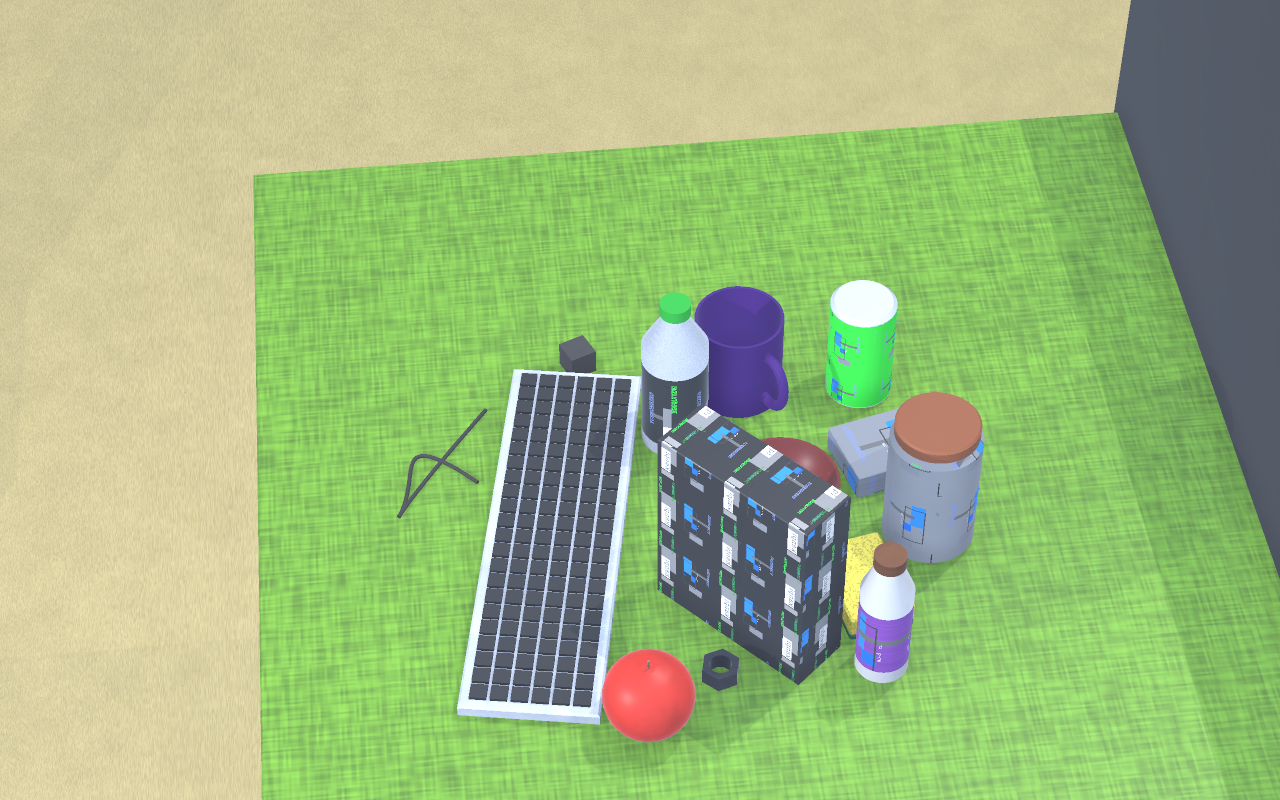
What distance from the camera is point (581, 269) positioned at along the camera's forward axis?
295.0 cm

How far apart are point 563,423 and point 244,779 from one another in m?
0.987

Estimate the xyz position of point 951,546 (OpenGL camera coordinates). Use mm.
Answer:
(295, -139, -2644)

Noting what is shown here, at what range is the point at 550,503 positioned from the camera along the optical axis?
2696 mm

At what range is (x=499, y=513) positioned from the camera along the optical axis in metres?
2.687

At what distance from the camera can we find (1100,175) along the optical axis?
3.051 metres

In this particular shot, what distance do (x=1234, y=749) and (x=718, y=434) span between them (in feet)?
1.781

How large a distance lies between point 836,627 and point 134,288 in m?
1.892

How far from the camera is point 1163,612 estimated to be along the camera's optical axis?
261.9cm

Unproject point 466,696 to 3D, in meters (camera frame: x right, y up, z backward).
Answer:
(-0.157, -0.269, -2.536)

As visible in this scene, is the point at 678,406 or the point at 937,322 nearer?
the point at 678,406

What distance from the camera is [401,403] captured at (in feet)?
9.233

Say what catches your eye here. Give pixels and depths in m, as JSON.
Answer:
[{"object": "bottle", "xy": [885, 616], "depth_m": 2.495}]

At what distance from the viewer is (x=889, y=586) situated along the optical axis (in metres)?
2.478

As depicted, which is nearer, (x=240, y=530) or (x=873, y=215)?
(x=873, y=215)

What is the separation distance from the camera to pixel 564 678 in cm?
254.6

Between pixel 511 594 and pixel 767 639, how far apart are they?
248 mm

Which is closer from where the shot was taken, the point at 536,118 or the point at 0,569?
the point at 0,569
